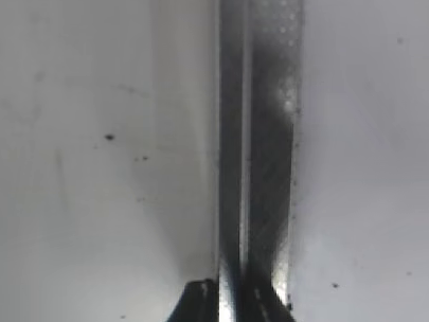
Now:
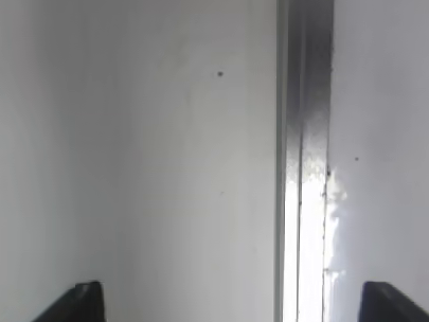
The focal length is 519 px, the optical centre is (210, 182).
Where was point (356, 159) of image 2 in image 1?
[347, 278]
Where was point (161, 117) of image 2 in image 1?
[8, 208]
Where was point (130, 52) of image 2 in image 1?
out of view
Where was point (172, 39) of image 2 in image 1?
[15, 74]
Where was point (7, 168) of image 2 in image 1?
out of view
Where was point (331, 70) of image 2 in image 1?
[307, 135]
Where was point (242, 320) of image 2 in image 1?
out of view
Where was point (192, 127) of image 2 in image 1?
[65, 225]
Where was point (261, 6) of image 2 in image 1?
[180, 17]
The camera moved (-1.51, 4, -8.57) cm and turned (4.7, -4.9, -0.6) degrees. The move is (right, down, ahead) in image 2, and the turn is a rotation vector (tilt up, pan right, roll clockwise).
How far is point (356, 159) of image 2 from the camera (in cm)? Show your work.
Same point in image 1: (347, 278)
Lens distortion: small
With the camera's turn undone = (347, 278) rotated by (-4.7, 4.9, 0.6) degrees = (398, 328)
Shift in y = 328 - 159 = 169 px
Pixels from centre = 328 - 182 = 146 px
Depth = (focal length * move down - pixels from centre * move ahead) / shift = (519 * 4 - 146 * (-8.57)) / 169 = (2076 - (-1251.22)) / 169 = 3327.22 / 169 = 19.7 cm
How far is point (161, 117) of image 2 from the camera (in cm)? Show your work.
Same point in image 1: (8, 208)
Lens distortion: small
With the camera's turn undone = (8, 208) rotated by (-4.7, 4.9, 0.6) degrees = (56, 248)
Shift in y = 248 - 117 = 131 px
Pixels from centre = 248 - 182 = 66 px
Depth = (focal length * move down - pixels from centre * move ahead) / shift = (519 * 4 - 66 * (-8.57)) / 131 = (2076 - (-565.62)) / 131 = 2641.62 / 131 = 20.2 cm
